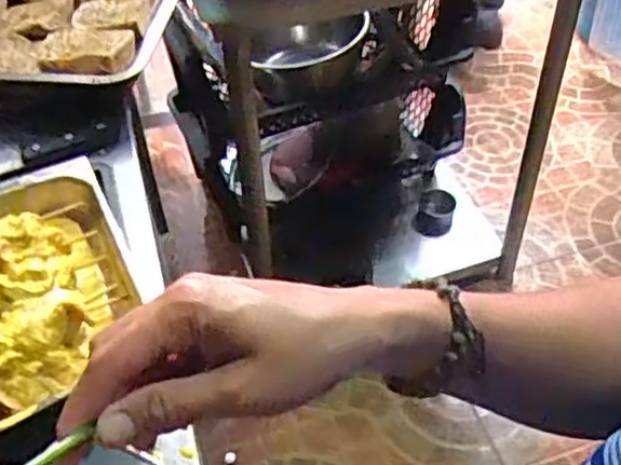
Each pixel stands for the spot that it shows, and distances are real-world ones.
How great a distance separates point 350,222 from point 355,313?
1.250 meters

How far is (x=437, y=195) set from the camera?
1632 millimetres

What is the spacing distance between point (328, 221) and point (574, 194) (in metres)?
0.648

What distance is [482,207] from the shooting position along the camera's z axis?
1.737m

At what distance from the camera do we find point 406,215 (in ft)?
5.302

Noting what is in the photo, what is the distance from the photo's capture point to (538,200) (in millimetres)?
1771

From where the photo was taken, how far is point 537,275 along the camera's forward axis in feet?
5.419

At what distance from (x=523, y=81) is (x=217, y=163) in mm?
1105

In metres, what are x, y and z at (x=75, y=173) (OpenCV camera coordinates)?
(-0.204, -0.053, 0.640)

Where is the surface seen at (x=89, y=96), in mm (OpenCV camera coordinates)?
(-225, -139, 742)

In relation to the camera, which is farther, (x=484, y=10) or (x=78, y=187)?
(x=484, y=10)

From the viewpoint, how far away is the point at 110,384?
293 millimetres

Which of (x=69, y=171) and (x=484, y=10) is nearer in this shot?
(x=69, y=171)

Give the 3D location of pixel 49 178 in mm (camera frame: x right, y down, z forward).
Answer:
(-226, -48, 640)

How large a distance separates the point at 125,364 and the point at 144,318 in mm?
18

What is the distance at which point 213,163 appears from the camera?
136.4 centimetres

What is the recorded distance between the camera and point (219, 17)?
872mm

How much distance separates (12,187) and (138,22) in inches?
10.88

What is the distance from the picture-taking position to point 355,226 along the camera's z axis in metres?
1.559

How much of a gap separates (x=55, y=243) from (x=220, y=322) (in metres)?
0.359
